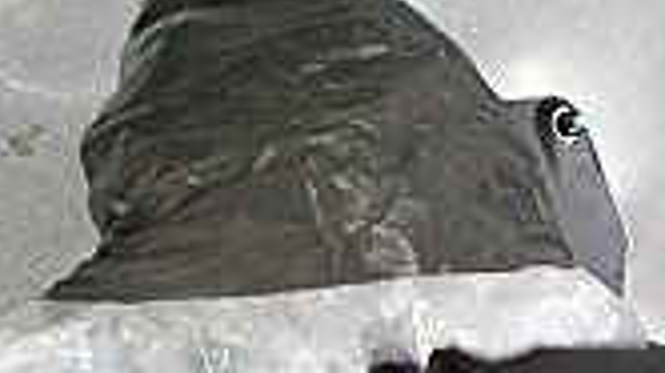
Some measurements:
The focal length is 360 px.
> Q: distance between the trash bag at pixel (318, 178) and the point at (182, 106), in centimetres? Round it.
8
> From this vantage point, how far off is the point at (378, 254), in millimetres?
127
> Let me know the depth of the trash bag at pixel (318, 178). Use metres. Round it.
0.14
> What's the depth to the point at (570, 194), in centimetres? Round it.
52
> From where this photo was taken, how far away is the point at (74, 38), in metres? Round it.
0.63
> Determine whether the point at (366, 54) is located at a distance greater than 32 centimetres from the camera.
Nope
